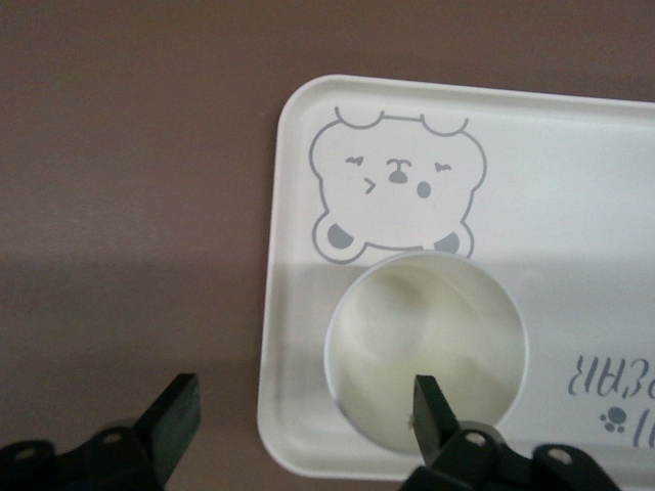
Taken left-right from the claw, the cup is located seven centimetres right.
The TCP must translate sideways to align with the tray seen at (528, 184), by thirteen centimetres right.
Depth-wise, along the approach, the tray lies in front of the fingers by eight centimetres.
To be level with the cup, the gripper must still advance seven centimetres.
